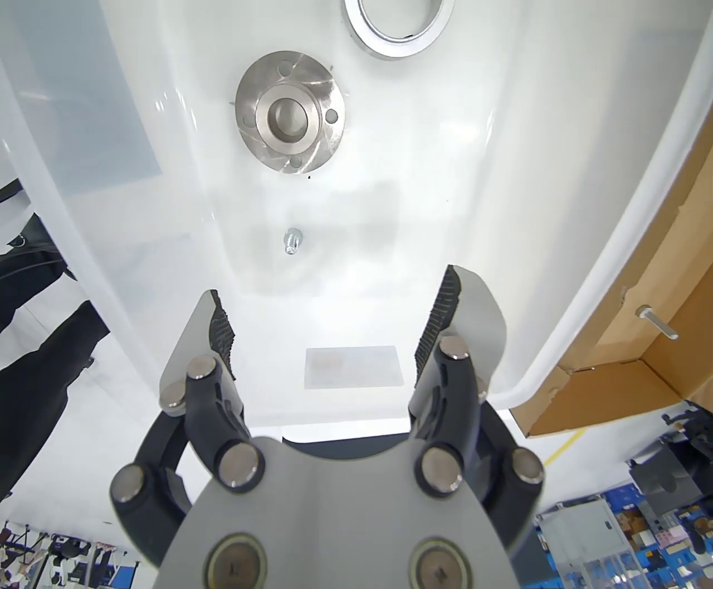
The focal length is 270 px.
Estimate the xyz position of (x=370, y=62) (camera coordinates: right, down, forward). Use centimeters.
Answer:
(1.6, -11.3, 12.9)

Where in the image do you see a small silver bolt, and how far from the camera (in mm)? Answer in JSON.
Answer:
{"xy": [292, 241], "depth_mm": 174}

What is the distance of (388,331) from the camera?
0.254 metres

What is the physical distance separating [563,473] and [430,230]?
4332 millimetres

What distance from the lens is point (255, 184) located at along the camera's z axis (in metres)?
0.163

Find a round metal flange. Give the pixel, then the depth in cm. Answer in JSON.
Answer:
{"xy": [253, 106], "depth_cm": 12.9}

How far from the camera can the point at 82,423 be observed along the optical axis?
1.637 m

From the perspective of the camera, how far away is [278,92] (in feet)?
0.384

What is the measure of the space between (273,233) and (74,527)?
5.740m

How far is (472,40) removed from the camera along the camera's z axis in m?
0.125

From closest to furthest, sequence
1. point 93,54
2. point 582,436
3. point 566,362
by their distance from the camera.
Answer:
point 93,54
point 566,362
point 582,436

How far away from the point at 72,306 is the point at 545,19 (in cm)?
158.9

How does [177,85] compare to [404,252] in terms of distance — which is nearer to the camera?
[177,85]

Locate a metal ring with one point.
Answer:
[395, 50]

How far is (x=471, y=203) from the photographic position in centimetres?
17.9

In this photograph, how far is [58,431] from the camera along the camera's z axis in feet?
5.627

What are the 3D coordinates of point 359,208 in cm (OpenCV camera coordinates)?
(1.2, -5.1, 17.7)

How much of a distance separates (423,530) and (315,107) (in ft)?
0.495

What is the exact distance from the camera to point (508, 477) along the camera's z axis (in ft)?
0.211
